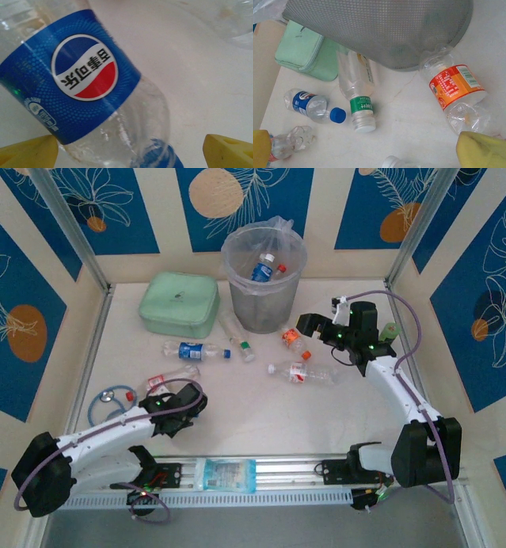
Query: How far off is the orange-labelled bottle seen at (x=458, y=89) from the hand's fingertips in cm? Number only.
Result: 17.1
